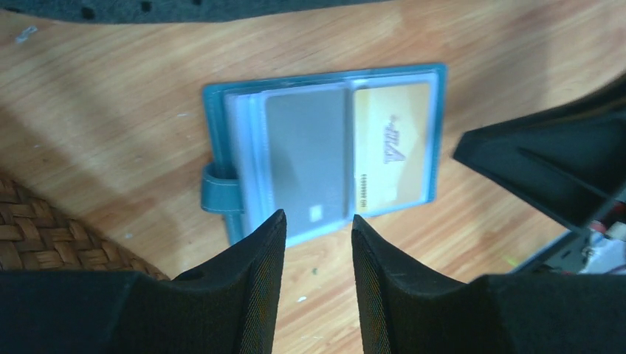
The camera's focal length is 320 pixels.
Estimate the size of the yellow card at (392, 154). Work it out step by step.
Physical size ≈ 8.5 cm
Opposite edges: (392, 86), (393, 206)
Size in the image = √((393 − 392)² + (206 − 86)²) = 120 px
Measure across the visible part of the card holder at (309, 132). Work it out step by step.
Physical size ≈ 9.8 cm
Opposite edges: (317, 74), (332, 230)
Size in the image = √((332 − 317)² + (230 − 74)²) = 157 px
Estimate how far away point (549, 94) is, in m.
0.272
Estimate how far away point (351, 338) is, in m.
0.285
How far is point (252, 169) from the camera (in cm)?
17.1
